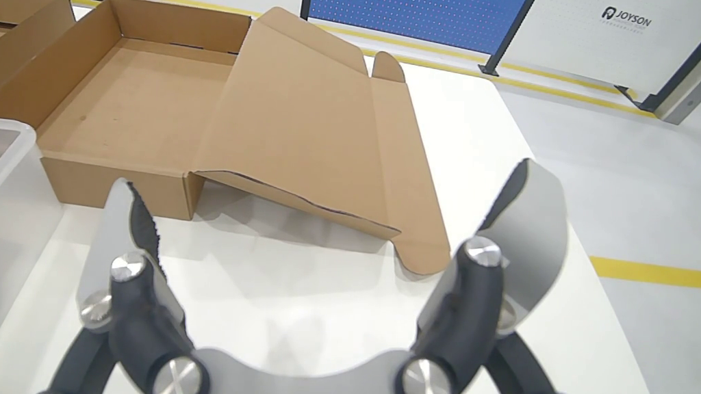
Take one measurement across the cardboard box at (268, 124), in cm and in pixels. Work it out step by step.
True size ≈ 48.0 cm
Edges: (17, 73), (424, 156)
Size in pixels = sqrt((424 - 17)^2 + (156 - 73)^2) = 415 px
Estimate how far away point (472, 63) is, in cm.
246.7
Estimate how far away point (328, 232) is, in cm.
33.0
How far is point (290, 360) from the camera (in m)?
0.248
